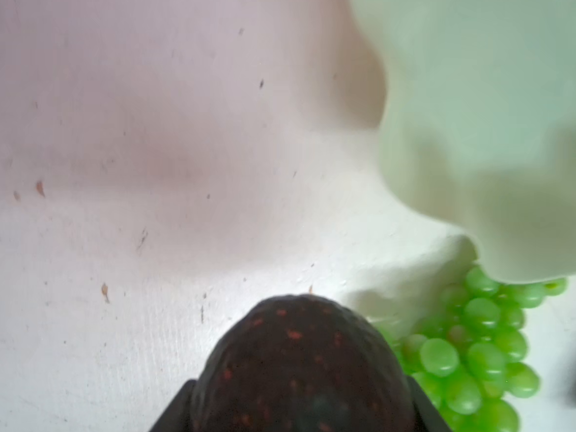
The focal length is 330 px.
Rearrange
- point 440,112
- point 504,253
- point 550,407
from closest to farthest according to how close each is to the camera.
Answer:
1. point 504,253
2. point 440,112
3. point 550,407

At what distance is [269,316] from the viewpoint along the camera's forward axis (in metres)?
0.075

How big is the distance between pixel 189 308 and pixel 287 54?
150 mm

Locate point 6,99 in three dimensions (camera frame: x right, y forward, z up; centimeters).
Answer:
(-14.5, 17.1, 5.6)

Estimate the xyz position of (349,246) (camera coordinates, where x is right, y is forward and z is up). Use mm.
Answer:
(39, 208, -18)

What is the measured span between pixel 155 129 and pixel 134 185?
3.1 centimetres

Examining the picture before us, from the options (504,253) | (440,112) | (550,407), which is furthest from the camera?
(550,407)

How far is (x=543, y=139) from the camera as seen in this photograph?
210 millimetres

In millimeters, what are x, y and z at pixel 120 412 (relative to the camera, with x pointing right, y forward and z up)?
(-102, 204, -112)

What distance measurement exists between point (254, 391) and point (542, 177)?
0.740ft

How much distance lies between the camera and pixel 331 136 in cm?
19.6

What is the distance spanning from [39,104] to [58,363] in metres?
0.136

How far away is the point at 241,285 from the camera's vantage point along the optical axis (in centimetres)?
20.3

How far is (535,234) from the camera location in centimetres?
18.2

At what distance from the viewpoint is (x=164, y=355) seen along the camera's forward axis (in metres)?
0.202

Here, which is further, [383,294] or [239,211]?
[383,294]

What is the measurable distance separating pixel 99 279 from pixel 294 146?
0.437 ft

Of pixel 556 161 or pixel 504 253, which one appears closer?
pixel 504 253

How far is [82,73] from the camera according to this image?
0.572 feet

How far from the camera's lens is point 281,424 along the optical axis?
0.062 meters

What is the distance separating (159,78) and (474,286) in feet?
0.698

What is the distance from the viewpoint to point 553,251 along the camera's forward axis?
176 mm

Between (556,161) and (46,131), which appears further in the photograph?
(556,161)
